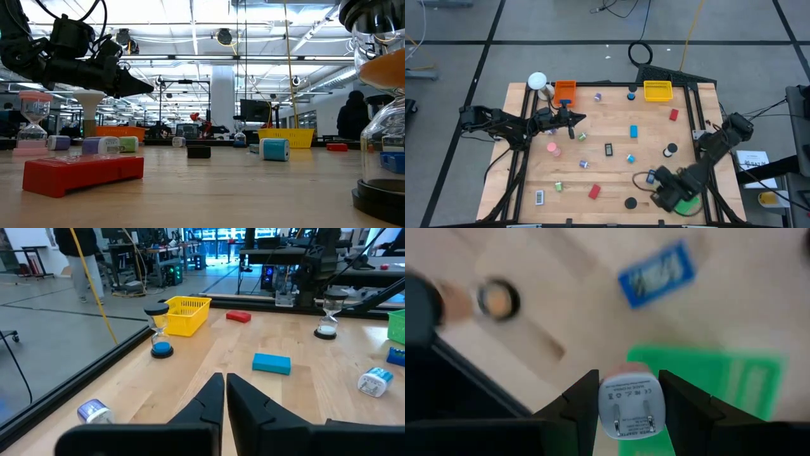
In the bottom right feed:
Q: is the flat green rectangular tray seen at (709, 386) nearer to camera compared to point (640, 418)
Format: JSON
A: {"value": false}
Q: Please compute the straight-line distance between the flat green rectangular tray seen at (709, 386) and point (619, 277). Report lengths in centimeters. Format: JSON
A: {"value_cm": 14.8}
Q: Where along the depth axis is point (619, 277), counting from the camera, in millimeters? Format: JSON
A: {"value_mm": 183}
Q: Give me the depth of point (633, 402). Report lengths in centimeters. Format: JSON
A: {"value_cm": 8.8}
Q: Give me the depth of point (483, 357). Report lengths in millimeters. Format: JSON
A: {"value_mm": 240}
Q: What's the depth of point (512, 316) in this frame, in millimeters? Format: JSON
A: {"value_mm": 221}
